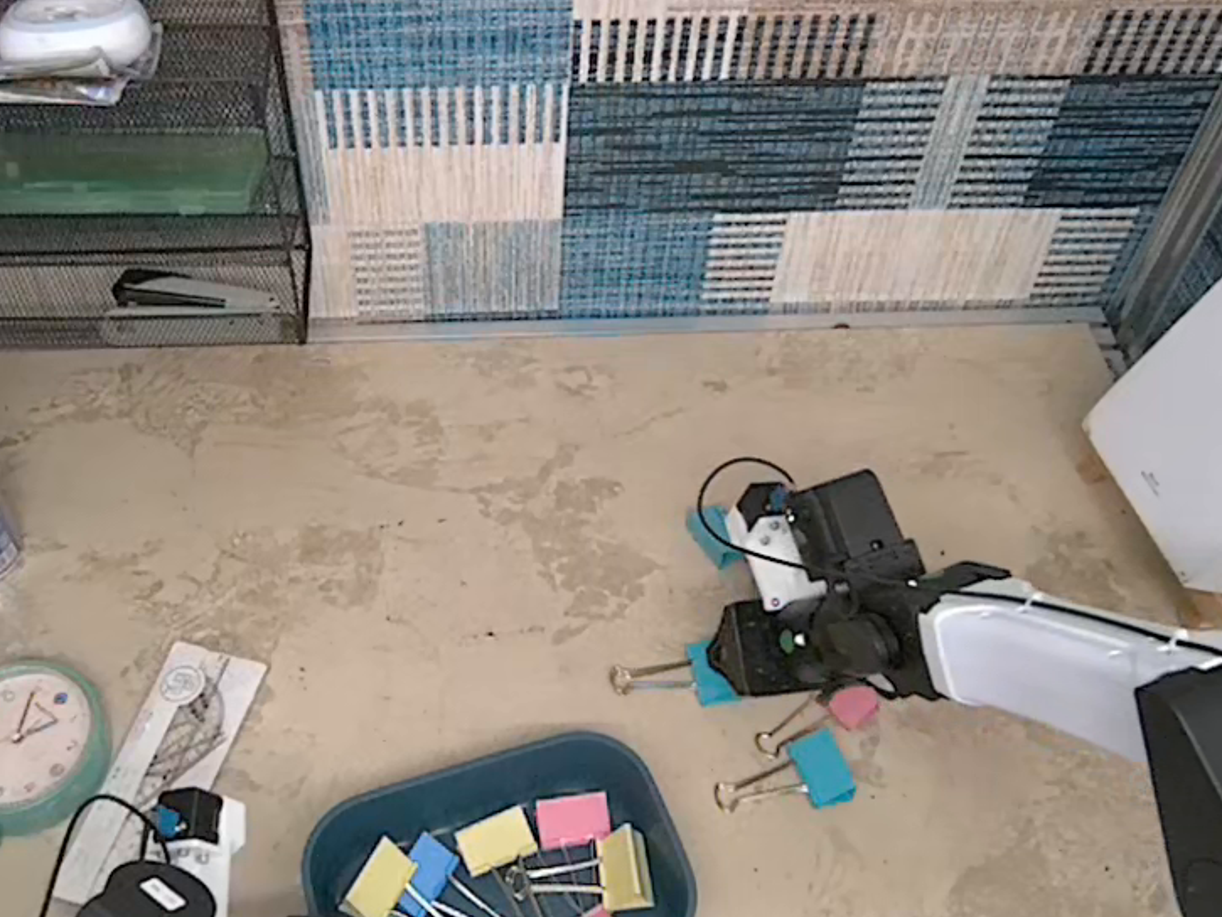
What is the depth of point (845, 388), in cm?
118.3
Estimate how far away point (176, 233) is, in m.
1.180
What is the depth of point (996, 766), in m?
0.947
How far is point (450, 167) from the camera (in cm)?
113.3
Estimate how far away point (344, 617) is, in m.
1.033
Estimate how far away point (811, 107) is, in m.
1.096
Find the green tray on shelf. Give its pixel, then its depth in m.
(90, 176), 0.985 m
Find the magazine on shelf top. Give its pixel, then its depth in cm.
(90, 56), 80.8 cm
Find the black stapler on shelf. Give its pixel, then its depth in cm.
(137, 285), 112.8 cm
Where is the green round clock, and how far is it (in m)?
(21, 745), 0.936 m
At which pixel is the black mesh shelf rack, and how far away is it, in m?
(105, 159), 1.086 m
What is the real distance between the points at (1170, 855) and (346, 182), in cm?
83.6
